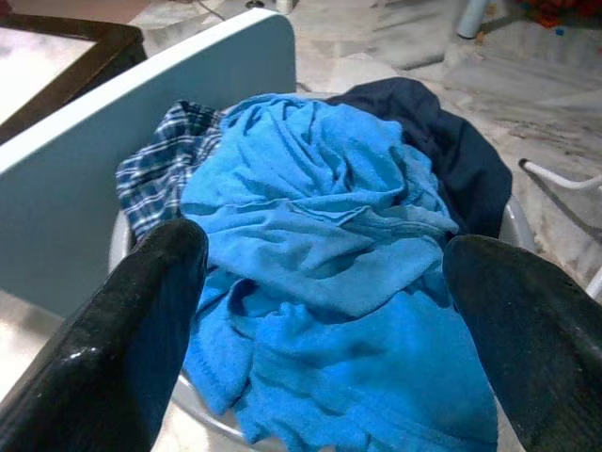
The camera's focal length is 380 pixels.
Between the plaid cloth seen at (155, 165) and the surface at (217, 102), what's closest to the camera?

The plaid cloth seen at (155, 165).

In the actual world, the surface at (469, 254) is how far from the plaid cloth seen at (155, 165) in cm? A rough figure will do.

~28 cm.

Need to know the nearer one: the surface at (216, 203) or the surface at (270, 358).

The surface at (270, 358).

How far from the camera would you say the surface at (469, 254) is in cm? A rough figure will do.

~9 cm.

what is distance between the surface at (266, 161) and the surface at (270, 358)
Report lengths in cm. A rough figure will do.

~13 cm.

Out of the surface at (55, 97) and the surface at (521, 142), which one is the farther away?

The surface at (521, 142).

